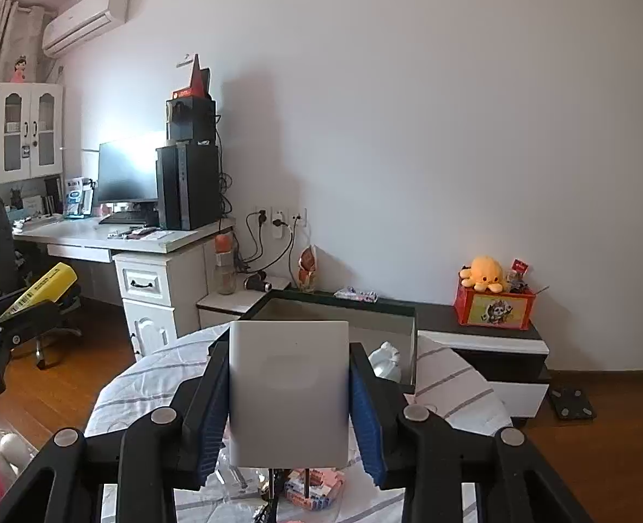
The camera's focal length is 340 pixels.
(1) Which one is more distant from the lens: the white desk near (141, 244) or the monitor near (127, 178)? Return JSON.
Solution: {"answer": "monitor"}
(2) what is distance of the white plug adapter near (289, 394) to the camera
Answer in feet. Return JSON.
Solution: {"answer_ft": 0.3}
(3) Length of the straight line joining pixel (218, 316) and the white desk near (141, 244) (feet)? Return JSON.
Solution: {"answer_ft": 1.4}
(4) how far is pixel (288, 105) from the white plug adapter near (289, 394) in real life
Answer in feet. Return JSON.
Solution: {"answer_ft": 5.0}
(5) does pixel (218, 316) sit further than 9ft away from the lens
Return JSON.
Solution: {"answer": false}
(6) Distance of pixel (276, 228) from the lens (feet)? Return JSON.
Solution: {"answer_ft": 5.1}
